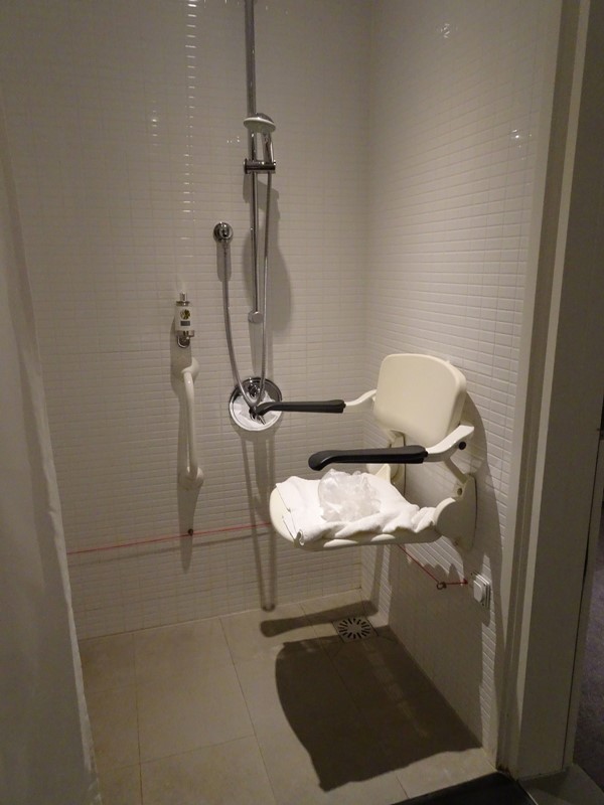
how long the white plastic fitting on wall at (190, 454) is?
=> 0.38 m
How far do you reckon the chrome shower plate at (244, 410) is from the white plastic fitting on wall at (190, 454)?
=> 0.22 m
Before the grasp: does the chrome shower plate at (244, 410) fit within a 0.07 m grip aperture? Yes or no?
=> no
The chrome shower plate at (244, 410) — depth?
=> 2.15 m
